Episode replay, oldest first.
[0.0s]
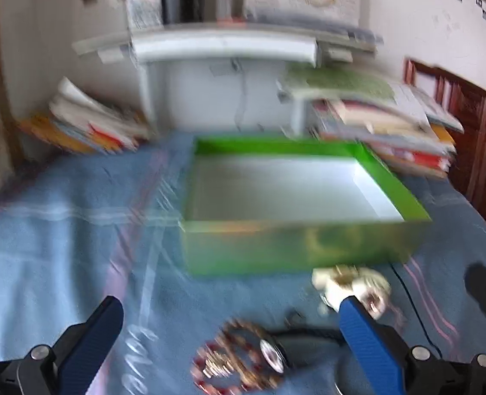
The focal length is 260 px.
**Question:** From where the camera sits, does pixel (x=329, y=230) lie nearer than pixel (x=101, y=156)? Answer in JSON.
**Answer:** {"value": true}

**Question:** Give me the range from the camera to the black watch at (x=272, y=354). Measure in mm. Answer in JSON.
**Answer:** {"value_mm": 178}

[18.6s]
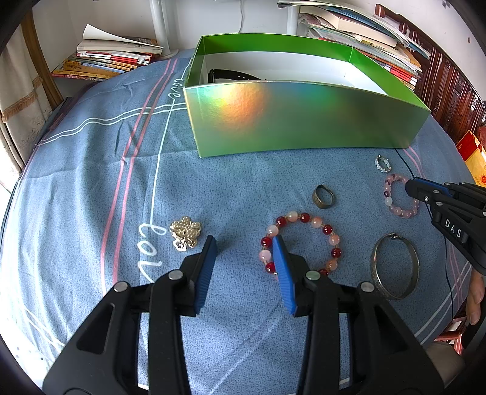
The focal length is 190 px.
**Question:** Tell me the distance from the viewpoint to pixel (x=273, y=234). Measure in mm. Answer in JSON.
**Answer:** {"value_mm": 132}

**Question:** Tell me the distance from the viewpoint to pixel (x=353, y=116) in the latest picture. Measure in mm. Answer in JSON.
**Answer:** {"value_mm": 138}

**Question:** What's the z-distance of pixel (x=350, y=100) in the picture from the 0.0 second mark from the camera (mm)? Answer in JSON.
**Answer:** {"value_mm": 411}

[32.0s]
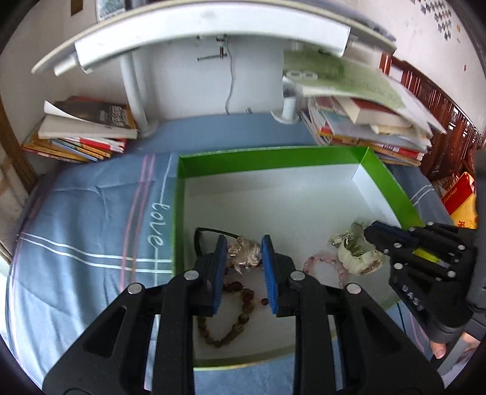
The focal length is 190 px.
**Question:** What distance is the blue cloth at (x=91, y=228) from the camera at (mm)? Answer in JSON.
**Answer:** {"value_mm": 212}

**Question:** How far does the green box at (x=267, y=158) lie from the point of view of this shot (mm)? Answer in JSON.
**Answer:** {"value_mm": 224}

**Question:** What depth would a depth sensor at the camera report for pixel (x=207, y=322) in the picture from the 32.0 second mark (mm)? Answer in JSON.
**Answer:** {"value_mm": 152}

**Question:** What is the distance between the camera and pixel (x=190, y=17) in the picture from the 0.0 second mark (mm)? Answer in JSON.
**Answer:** {"value_mm": 327}

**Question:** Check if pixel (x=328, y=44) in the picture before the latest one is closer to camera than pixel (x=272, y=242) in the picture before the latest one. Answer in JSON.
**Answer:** {"value": false}

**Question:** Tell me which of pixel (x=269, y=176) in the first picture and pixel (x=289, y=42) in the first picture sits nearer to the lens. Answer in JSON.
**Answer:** {"value": "pixel (x=289, y=42) in the first picture"}

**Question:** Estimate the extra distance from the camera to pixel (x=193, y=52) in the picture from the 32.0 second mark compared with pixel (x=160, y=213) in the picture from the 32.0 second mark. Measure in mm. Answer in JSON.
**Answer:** {"value_mm": 77}

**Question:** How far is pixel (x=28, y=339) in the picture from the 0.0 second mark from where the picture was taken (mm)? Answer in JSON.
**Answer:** {"value_mm": 176}

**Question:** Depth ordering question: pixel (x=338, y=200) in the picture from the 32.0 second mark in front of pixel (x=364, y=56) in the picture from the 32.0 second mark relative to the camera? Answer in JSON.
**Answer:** {"value": true}

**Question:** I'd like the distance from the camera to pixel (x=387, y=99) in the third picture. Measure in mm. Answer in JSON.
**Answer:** {"value_mm": 175}

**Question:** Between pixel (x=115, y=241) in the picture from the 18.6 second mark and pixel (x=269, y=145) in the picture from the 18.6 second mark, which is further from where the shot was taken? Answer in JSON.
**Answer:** {"value": "pixel (x=269, y=145) in the picture from the 18.6 second mark"}

